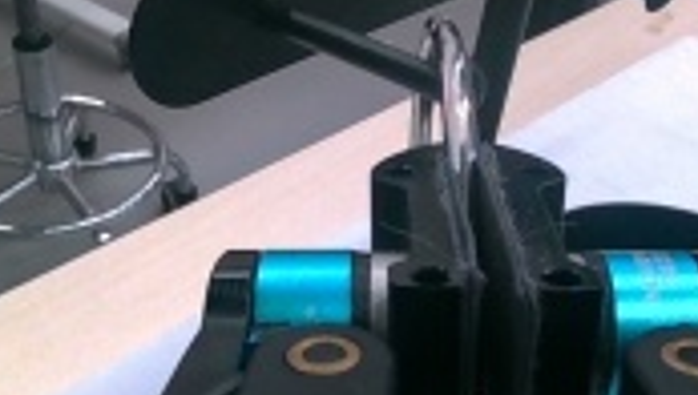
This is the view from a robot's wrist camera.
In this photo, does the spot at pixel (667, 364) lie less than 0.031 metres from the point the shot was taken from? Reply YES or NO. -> NO
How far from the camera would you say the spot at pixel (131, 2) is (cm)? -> That's 187.6 centimetres.
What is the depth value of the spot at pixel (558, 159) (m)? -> Around 0.445 metres.
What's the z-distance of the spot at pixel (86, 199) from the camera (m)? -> Depth: 1.295 metres.
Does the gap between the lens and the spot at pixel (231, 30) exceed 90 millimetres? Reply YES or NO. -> YES
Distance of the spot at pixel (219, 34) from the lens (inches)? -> Close to 5.6 inches.
